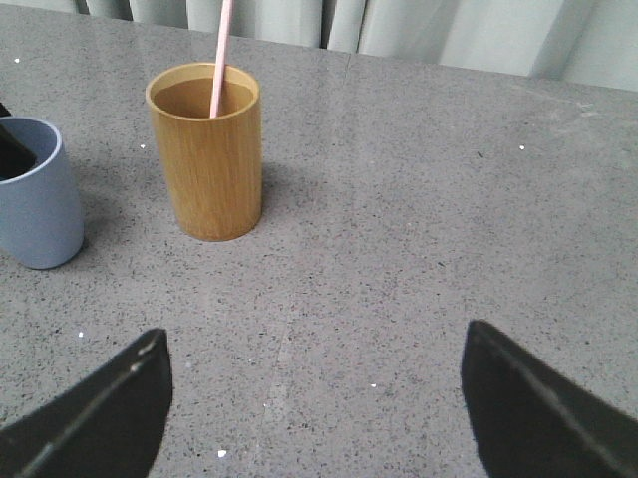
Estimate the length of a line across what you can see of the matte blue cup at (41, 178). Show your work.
Actual size ≈ 11.5 cm
Endpoints: (41, 120), (41, 268)
Size in pixels = 268 - 120 = 148 px
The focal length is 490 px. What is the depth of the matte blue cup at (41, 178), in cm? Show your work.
Distance = focal length · actual size / size in pixels = 490 · 11.5 / 148 = 38.1 cm
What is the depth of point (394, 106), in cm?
59.9
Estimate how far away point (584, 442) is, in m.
0.069
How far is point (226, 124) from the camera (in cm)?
34.3
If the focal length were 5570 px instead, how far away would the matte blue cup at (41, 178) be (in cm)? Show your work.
Distance = focal length · actual size / size in pixels = 5570 · 11.5 / 148 = 432.8 cm
